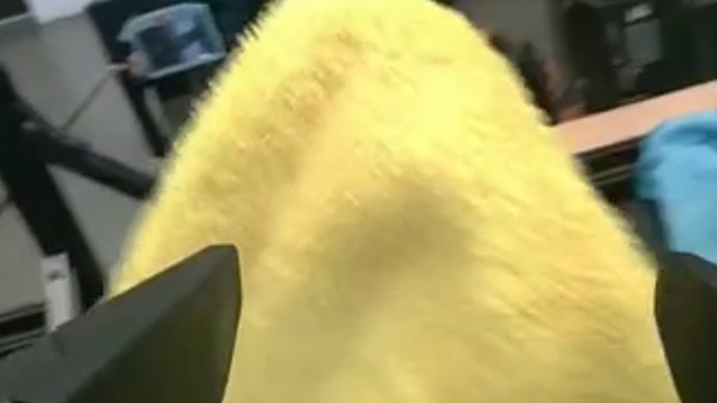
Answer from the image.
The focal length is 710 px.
distance from camera to the towel at pixel (406, 193) - 12 cm.
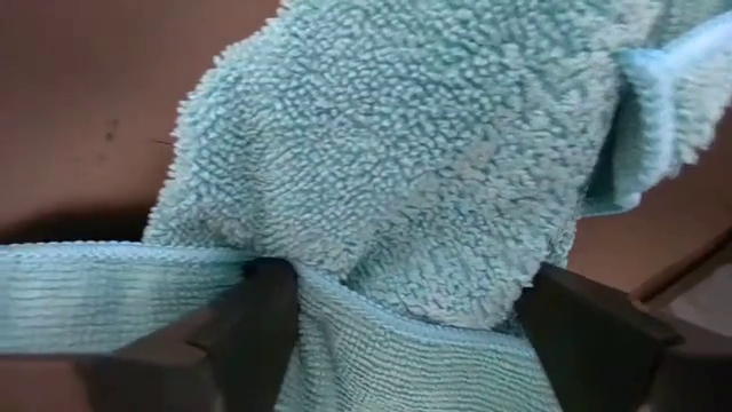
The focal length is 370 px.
distance from camera to the teal towel at pixel (412, 160) - 8 cm.
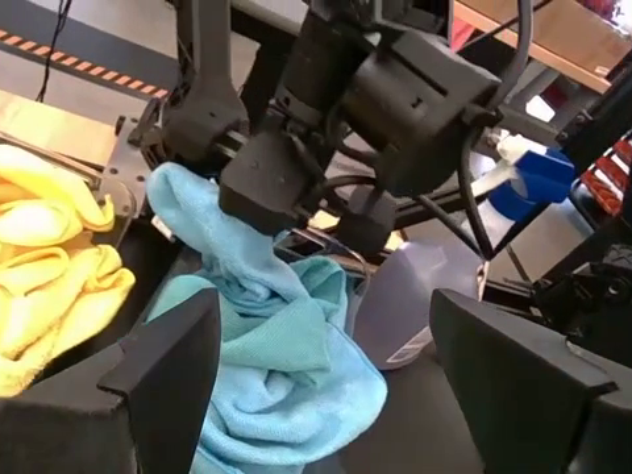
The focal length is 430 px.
distance from camera to the teal towel at pixel (210, 227) - 28 cm.
